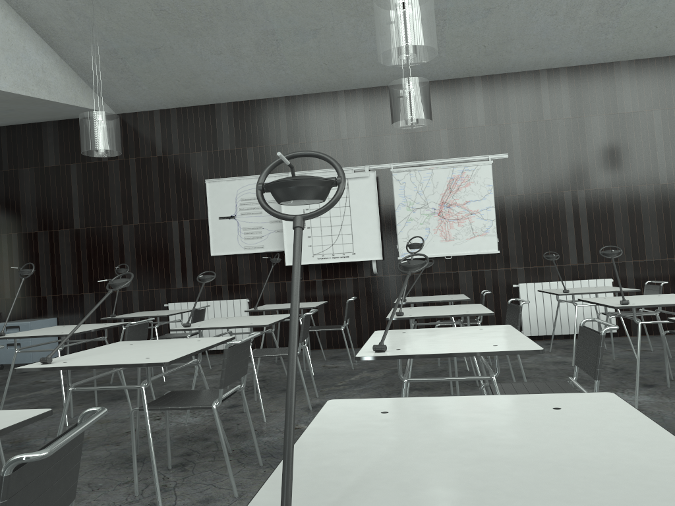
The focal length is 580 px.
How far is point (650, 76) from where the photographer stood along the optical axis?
22.6 ft

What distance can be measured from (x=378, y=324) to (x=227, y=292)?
6.49 feet

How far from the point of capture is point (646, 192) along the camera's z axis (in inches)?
269

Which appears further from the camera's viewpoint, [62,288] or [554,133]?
[62,288]

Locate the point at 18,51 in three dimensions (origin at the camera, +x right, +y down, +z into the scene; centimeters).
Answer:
(-326, -206, 597)

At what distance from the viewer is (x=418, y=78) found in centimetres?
507

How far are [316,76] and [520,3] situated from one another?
244 centimetres

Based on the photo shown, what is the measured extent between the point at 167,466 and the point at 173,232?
4.87 m

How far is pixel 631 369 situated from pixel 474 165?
3008mm

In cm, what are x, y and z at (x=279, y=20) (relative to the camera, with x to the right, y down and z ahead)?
(-62, -247, 622)

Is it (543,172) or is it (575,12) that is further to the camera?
(543,172)

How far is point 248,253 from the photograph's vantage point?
24.4 feet

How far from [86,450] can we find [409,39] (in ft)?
10.2

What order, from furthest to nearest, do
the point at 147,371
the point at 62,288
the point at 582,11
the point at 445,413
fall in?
the point at 62,288
the point at 582,11
the point at 147,371
the point at 445,413

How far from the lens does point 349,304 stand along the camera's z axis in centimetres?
588

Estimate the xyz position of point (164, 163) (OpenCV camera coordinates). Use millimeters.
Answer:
(-2277, -1184, 7692)

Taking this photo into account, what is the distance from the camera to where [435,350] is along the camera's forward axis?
7.48 ft

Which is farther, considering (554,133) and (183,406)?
(554,133)

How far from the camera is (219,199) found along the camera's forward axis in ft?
24.7

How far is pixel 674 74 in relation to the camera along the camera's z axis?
6.86 m

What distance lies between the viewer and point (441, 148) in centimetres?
719

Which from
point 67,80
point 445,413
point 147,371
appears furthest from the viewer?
point 67,80

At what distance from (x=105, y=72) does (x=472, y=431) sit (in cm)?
702
